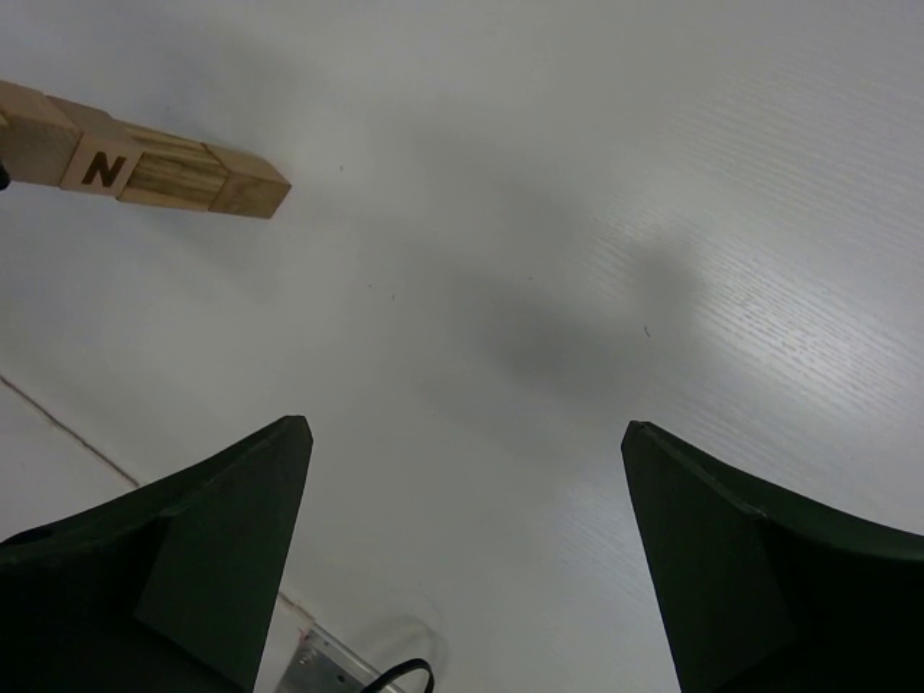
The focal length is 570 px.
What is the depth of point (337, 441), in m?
0.399
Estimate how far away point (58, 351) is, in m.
0.472
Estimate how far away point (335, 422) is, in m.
0.397
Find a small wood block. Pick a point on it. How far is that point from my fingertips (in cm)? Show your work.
Where the fingertips would meet: at (462, 436), depth ≈ 14.9 cm
Small wood block: at (254, 191), depth ≈ 35.7 cm
Ahead = object depth - fingertip depth = 35.7 - 14.9 = 20.8 cm
Right of the fingertips ≈ -13.5 cm
Down from the fingertips ≈ -12.4 cm
Distance = √(ahead² + right² + down²) = √(20.8² + (-13.5)² + (-12.4)²) = 27.7 cm
